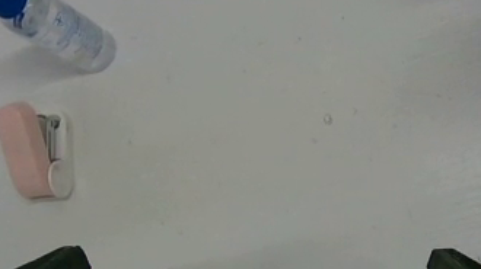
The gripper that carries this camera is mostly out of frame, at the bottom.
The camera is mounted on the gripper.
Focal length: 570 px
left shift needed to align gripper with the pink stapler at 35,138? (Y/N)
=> Y
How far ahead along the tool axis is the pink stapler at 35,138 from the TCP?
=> Around 7.0in to go.
